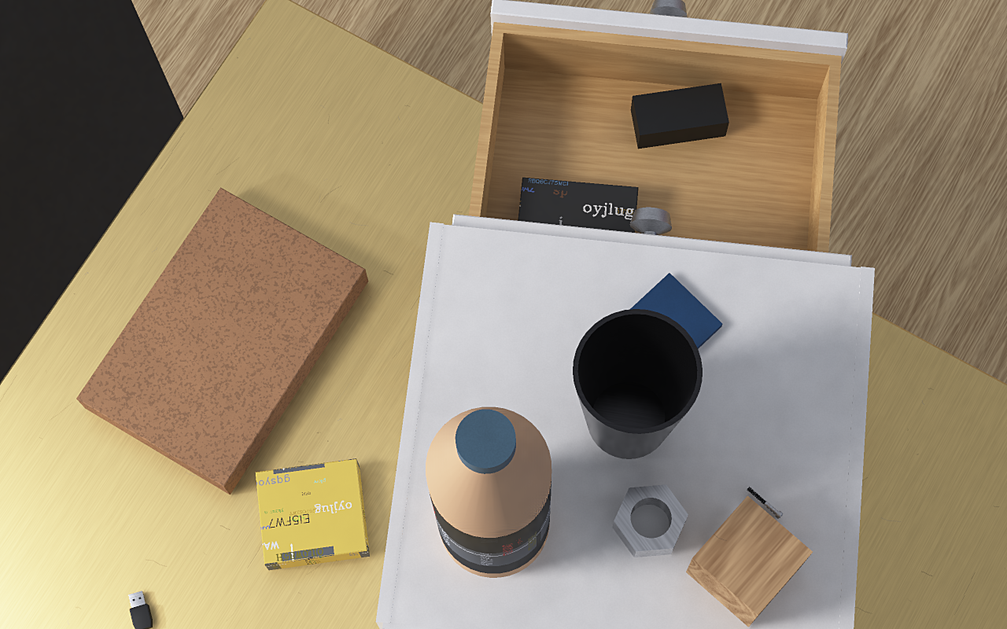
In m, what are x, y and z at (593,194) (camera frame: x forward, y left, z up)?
(1.334, -0.065, 0.086)

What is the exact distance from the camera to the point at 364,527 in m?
1.54

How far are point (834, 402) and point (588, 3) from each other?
66.57 inches

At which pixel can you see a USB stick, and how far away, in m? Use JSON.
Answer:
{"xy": [140, 611], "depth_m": 1.542}

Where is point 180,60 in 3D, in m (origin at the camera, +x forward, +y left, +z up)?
(2.728, 0.476, 0.375)

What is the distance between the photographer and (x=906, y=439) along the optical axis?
158.5 cm

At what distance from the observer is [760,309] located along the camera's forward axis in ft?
3.79

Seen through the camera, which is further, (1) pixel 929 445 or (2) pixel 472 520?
(1) pixel 929 445

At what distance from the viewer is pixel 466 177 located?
1.66m

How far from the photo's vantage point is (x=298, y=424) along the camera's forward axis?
1.60 metres

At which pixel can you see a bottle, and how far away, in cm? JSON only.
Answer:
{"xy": [490, 490], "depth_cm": 94.1}

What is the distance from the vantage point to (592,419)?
3.413 ft

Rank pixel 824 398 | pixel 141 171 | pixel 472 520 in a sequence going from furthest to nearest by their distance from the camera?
pixel 141 171 > pixel 824 398 > pixel 472 520

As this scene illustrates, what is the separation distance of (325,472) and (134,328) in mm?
209

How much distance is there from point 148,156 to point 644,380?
4.209ft

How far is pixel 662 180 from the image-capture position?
4.485ft

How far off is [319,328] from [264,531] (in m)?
0.18

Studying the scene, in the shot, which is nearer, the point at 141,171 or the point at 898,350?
the point at 898,350

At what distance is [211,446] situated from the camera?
5.109ft
